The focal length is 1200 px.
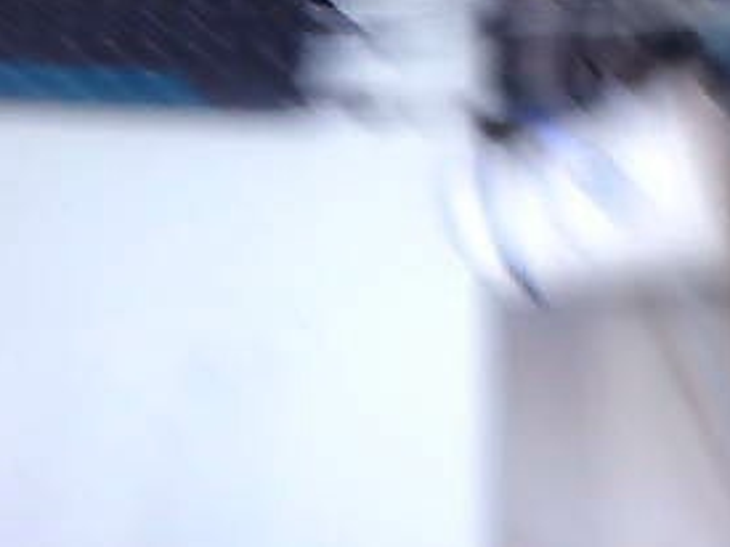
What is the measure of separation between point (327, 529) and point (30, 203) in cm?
19.7

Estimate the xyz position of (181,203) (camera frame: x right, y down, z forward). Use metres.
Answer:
(-0.075, -0.029, 0.495)

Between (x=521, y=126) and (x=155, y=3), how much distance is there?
0.174 metres

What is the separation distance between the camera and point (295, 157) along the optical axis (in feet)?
1.680

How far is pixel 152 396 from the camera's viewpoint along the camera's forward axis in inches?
16.90

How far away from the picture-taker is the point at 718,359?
1.637ft

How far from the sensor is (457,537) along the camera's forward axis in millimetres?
387

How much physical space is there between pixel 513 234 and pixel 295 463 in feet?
0.387

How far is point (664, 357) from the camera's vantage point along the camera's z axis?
50.1 centimetres

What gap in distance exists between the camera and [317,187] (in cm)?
49.9

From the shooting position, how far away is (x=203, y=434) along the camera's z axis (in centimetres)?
41.8

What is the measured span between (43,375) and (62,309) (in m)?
0.031

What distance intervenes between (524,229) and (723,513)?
0.417 ft

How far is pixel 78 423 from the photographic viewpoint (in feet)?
1.389

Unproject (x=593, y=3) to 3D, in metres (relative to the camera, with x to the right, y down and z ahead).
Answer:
(0.117, -0.138, 0.603)

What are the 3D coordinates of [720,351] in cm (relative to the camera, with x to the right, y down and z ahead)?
(14.8, 3.2, 50.2)

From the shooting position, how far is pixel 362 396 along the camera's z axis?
42.6 cm

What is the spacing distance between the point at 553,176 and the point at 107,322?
17.3cm
